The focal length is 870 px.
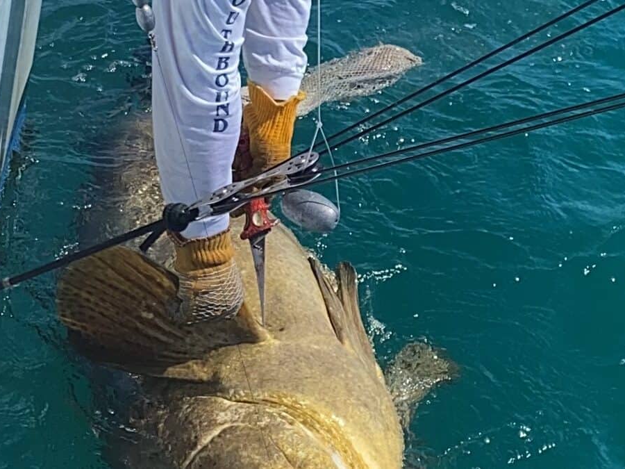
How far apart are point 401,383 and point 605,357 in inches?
52.7

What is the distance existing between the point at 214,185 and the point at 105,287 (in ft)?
2.34

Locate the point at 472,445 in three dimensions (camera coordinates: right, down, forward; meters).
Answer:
(0.85, 1.11, 4.60)

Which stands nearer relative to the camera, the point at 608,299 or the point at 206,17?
the point at 206,17

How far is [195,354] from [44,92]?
306cm

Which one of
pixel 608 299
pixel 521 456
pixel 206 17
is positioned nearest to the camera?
pixel 206 17

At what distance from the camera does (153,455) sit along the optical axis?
3.72 metres

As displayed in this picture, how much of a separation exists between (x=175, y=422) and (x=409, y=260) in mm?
2240

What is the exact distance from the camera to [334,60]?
661 cm

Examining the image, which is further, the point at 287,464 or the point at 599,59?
the point at 599,59

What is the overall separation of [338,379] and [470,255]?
2040 mm

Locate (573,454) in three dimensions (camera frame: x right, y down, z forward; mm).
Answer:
(1393, 1172, 4656)

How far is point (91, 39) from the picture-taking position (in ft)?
21.7

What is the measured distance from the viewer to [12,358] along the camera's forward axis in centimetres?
457

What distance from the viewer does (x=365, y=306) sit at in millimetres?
5180

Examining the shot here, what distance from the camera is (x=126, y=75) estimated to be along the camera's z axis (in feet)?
20.7

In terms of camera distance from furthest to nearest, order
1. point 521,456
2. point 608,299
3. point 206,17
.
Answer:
point 608,299, point 521,456, point 206,17

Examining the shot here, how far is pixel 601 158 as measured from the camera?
258 inches

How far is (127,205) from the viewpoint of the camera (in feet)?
16.2

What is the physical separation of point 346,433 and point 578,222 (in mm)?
3056

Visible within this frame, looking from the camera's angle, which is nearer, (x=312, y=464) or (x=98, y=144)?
(x=312, y=464)

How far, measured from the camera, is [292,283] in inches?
171

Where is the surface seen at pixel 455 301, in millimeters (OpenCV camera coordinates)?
(870, 406, 5311)
